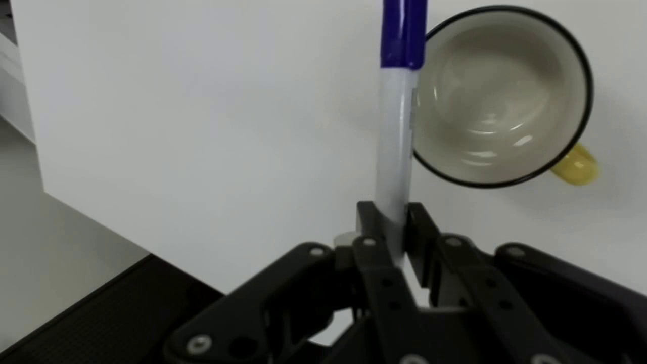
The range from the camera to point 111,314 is 69.6 centimeters.
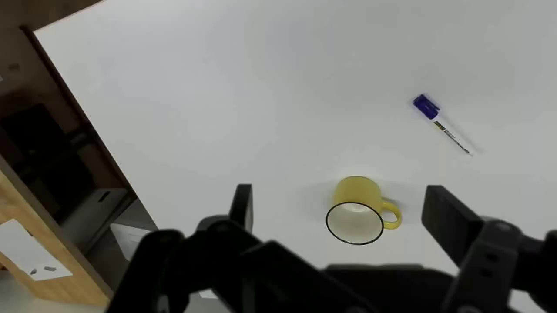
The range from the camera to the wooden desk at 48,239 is 116.4 centimeters.
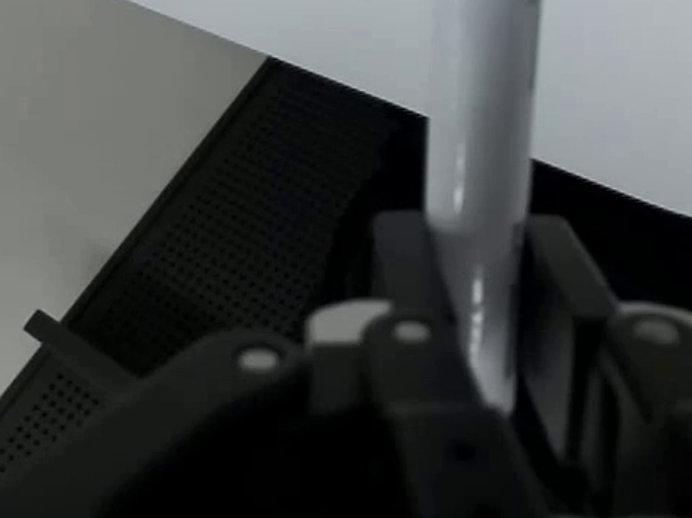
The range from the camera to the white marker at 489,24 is 14.7 centimeters.
